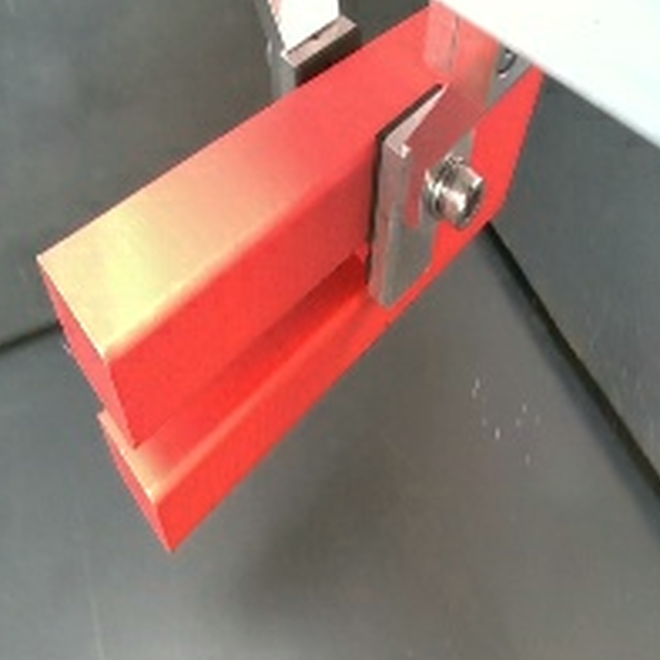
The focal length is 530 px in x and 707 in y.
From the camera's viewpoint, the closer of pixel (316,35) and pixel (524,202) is pixel (316,35).
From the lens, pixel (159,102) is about 0.277m away.
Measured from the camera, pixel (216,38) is 0.282m away.
